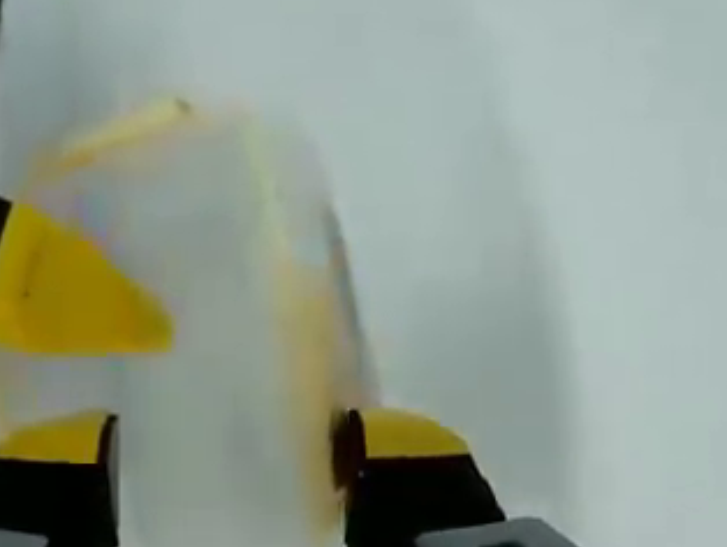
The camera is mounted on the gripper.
**Question:** i need the depth for point [357, 265]
**Answer:** 8 inches.

**Question:** Estimate how far from the lens point [570, 518] is.
**Answer:** 7 inches.

**Question:** How far back from the lens is point [454, 89]?
**Answer:** 7 inches.

**Question:** Please tell me the depth of point [445, 126] as seen from the camera.
**Answer:** 7 inches.

**Question:** Compute the depth of point [600, 321] in camera coordinates.
**Answer:** 7 inches.

